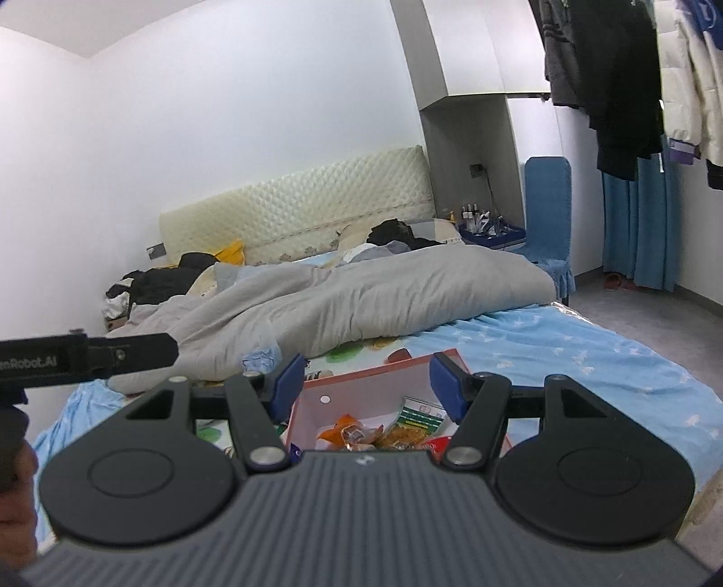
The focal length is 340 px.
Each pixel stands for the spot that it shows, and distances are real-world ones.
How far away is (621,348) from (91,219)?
9.145 feet

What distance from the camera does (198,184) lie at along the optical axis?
2.008 m

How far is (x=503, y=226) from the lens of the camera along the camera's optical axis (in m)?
1.989

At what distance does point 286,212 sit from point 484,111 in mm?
1409

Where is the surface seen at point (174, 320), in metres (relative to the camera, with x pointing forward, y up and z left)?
(1.103, -0.154, 0.719)

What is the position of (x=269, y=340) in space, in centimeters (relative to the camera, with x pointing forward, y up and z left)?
(85.8, -16.3, 25.7)

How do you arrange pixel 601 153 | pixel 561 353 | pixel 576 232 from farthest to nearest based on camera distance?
pixel 576 232
pixel 601 153
pixel 561 353

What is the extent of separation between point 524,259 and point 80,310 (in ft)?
7.583

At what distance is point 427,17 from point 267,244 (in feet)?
5.507

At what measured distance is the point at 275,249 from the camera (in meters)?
2.078

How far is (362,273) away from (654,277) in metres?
1.917

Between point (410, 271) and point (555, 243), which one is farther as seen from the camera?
point (555, 243)

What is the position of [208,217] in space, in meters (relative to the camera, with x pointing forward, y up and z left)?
(1.984, 0.397, 1.024)

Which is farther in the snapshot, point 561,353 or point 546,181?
point 546,181

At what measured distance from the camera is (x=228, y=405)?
76 millimetres

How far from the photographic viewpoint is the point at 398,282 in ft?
3.277

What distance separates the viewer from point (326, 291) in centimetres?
101.6

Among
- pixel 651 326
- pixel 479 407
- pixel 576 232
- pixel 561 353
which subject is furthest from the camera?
pixel 576 232

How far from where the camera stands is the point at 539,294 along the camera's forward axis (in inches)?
34.38

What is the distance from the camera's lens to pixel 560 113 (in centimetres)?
163.7

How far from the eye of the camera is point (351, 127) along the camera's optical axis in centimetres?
202.7

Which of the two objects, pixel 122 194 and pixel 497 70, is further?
pixel 122 194

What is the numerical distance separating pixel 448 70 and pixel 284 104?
1.071m
